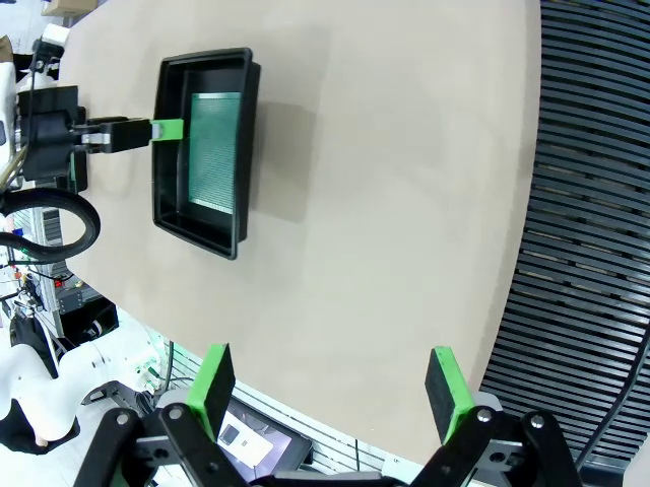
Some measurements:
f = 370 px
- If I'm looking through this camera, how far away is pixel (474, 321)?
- 292 mm
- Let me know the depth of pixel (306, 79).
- 319 mm
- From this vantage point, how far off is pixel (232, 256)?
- 344 mm
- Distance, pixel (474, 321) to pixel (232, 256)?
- 232 mm
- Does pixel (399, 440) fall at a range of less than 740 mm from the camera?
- yes
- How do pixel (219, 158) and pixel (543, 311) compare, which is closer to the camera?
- pixel (543, 311)
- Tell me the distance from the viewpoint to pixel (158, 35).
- 411 mm
